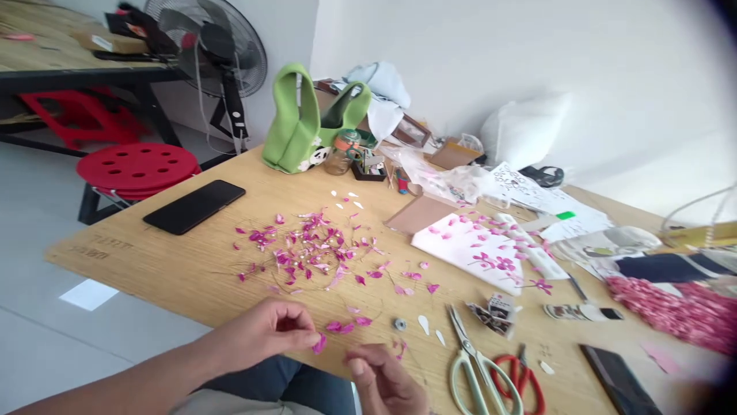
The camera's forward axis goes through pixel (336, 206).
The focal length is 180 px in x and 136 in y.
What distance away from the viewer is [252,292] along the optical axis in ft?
0.934

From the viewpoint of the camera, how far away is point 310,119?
380 millimetres

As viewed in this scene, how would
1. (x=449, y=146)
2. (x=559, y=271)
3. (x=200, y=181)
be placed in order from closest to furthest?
1. (x=200, y=181)
2. (x=559, y=271)
3. (x=449, y=146)

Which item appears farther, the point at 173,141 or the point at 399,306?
the point at 173,141

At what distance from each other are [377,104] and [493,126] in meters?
0.658

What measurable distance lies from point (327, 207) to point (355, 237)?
0.387 feet

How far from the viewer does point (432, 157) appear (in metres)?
0.789

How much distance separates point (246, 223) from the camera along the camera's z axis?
368 millimetres

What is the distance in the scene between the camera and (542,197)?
0.763 m

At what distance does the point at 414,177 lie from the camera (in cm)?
53.0

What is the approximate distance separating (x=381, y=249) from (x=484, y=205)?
1.703 ft

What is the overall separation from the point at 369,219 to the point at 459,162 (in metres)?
0.570

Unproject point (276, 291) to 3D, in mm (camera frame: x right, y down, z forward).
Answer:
(-97, 182, 292)

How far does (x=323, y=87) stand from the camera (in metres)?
0.556

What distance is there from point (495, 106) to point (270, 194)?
1.154 m

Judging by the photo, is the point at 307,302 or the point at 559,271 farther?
the point at 559,271

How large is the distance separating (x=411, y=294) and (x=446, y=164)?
68.6 cm

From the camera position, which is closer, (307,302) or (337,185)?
(307,302)

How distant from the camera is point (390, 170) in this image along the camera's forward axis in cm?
64.9

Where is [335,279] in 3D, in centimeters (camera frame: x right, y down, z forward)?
(-0.2, 17.6, 32.9)

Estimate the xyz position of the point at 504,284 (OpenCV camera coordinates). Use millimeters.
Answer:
(376, 231, 404)

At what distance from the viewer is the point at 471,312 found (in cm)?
34.9

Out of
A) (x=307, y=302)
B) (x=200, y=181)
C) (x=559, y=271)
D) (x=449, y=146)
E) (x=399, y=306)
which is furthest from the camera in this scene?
(x=449, y=146)
